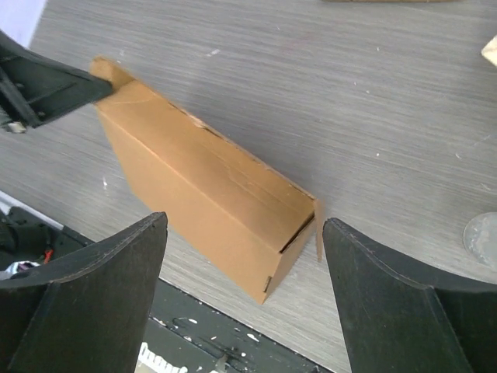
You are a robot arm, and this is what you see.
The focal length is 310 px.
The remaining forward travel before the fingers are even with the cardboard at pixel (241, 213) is 0.071 m.
